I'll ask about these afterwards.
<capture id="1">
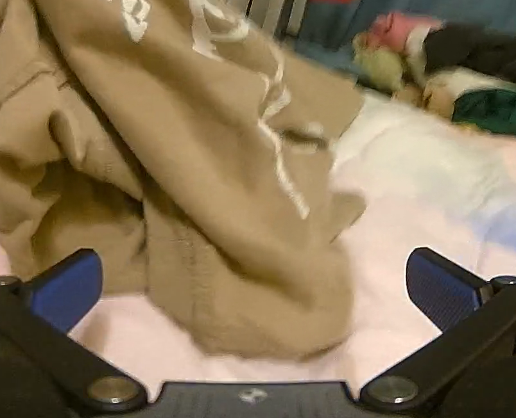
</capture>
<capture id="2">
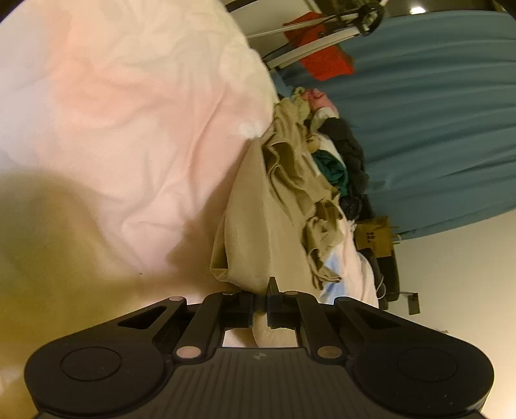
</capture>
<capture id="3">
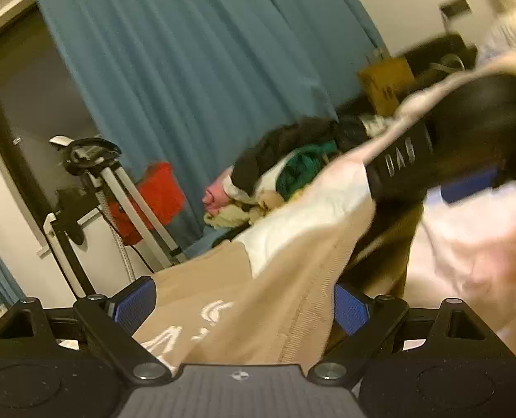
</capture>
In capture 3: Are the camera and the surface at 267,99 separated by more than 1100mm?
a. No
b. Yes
b
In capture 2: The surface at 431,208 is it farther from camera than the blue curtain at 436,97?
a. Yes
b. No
a
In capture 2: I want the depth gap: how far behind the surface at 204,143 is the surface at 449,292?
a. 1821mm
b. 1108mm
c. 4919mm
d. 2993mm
b
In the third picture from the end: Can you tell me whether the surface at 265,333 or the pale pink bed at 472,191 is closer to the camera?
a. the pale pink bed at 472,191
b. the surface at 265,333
b
